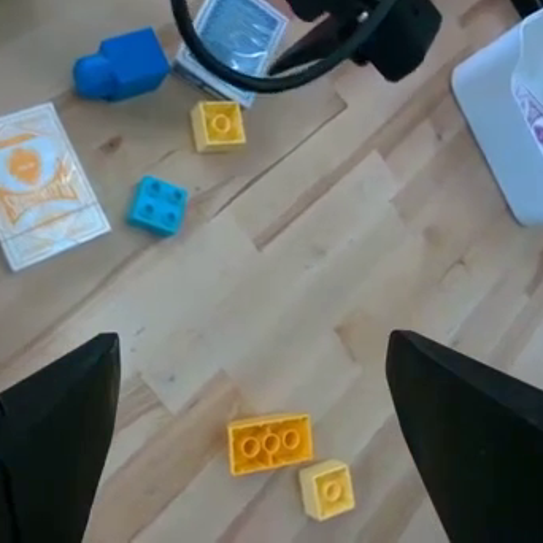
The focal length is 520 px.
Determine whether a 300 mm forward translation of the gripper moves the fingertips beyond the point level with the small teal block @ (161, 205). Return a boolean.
true
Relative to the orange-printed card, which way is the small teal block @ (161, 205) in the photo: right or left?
right
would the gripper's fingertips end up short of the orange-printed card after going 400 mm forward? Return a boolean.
false
